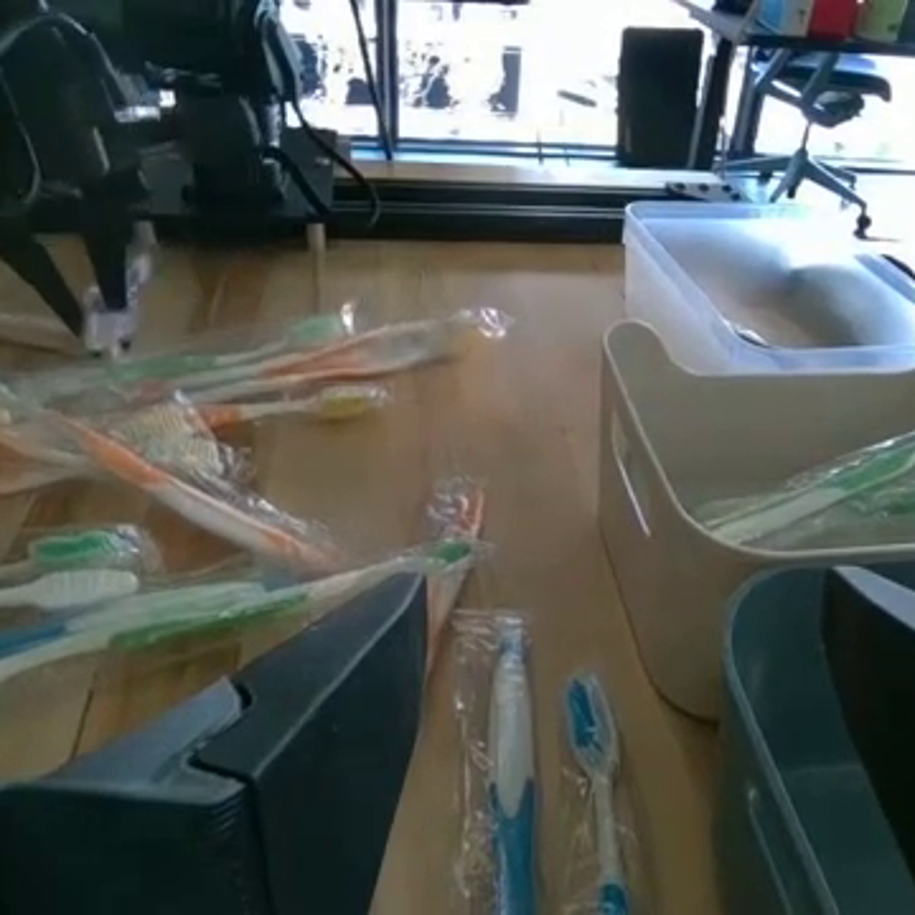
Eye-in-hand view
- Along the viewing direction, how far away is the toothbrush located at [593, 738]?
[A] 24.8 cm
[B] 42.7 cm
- A
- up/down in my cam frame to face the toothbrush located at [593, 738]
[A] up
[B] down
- B
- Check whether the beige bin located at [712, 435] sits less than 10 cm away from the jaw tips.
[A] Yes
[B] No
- B
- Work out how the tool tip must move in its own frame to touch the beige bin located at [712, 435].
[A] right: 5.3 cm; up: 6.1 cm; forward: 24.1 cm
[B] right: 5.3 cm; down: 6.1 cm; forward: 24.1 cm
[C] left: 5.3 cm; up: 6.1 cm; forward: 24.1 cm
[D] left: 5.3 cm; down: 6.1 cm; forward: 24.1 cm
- B
